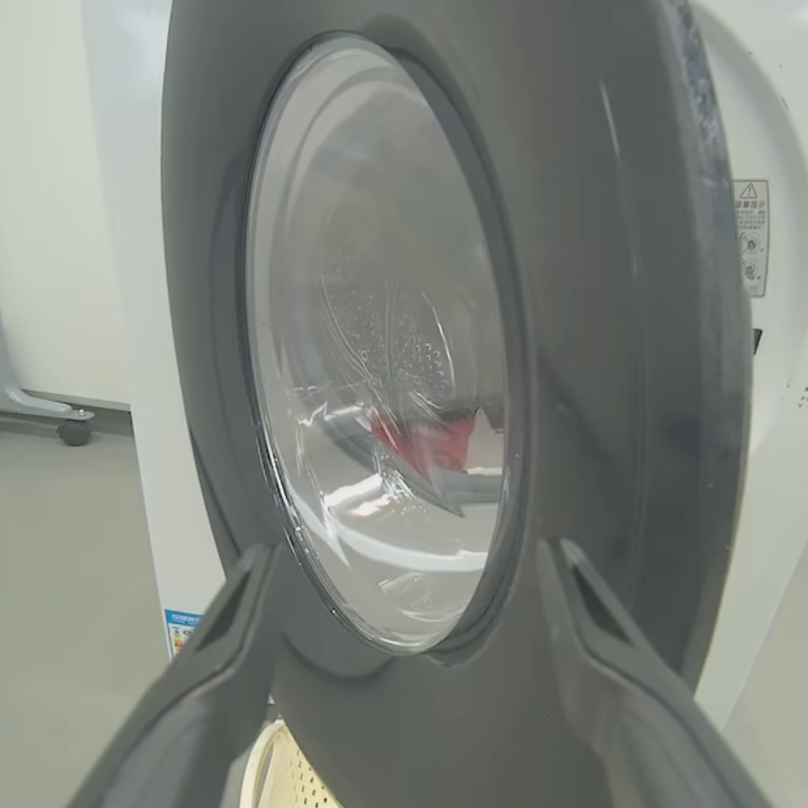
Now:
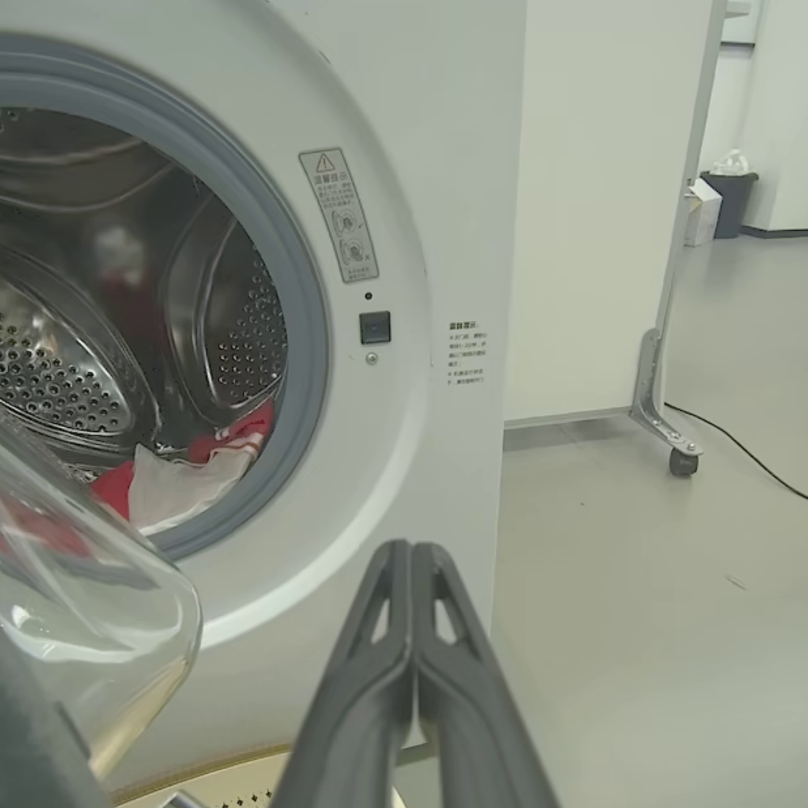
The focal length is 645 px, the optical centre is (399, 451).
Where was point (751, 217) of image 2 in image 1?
out of view
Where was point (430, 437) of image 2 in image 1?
[765, 453]
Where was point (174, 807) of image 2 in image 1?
hidden
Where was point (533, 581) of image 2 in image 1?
[782, 659]
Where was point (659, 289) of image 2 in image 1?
out of view
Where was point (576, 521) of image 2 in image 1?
out of view
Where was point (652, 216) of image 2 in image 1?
out of view
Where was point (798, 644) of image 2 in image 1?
out of view
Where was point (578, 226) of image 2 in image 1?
out of view
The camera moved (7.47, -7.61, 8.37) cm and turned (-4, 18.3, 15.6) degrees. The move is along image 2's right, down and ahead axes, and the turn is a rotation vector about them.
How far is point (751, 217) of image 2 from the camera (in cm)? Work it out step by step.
Same point in image 1: out of view, so can't triangulate
Depth ≈ 286.8 cm
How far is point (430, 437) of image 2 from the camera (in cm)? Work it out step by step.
Same point in image 1: (765, 453)
Lens distortion: small
Corrected for the turn = (765, 453) rotated by (4, -18.3, -15.6) degrees = (514, 348)
Disparity in y = 348 - 437 = -89 px
Pixels from centre = 348 - 451 = -103 px
Depth = (focal length * move down - pixels from centre * move ahead) / disparity = (645 * (-7.61) - (-103) * 8.37) / (-89) = (-4908.45 - (-862.11)) / (-89) = -4046.34 / (-89) = 45.5 cm
